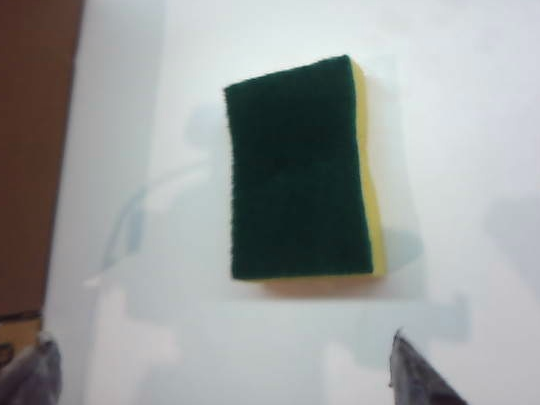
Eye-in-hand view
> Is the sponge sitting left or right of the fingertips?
right
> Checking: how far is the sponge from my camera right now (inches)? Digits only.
8.5
